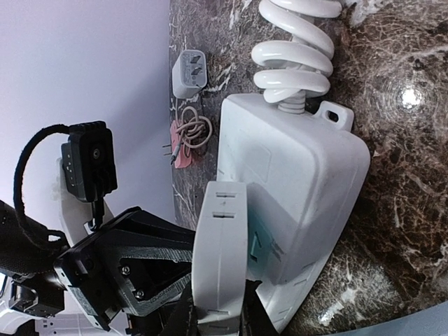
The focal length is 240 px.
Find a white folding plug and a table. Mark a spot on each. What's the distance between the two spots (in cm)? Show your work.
White folding plug: at (220, 245), depth ~ 7.8 cm
Table: at (400, 224), depth ~ 6.6 cm
Offset in the image plane ~ 6.3 cm
Depth offset = 7.8 - 6.6 = 1.2 cm
Total distance = sqrt(offset in the image plane**2 + depth offset**2) = sqrt(6.3**2 + 1.2**2) = 6.4 cm
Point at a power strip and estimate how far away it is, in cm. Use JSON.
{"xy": [308, 175], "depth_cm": 7.4}
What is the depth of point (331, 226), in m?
0.09
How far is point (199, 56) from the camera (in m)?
0.22
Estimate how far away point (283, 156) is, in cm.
8.6
